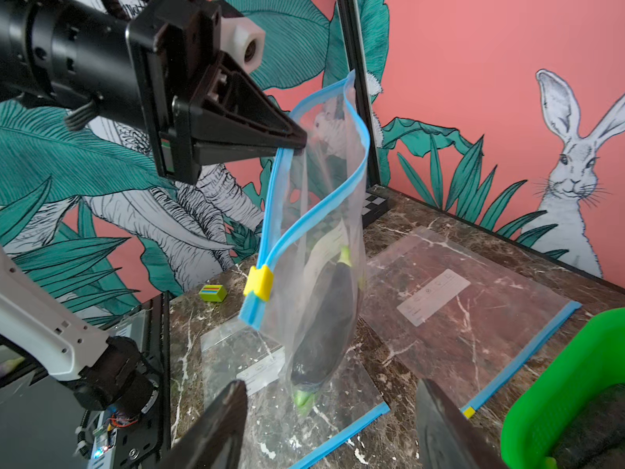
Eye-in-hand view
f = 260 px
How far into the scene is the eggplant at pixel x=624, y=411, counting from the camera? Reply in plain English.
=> About 276 mm.
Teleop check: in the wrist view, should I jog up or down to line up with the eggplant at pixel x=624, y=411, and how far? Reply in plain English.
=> Nudge it 185 mm down.
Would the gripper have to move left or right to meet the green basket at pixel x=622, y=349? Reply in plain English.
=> Going by the photo, right.
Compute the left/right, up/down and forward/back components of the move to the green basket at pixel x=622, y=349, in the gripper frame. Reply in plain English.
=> The gripper should go 332 mm right, 147 mm down and 155 mm forward.
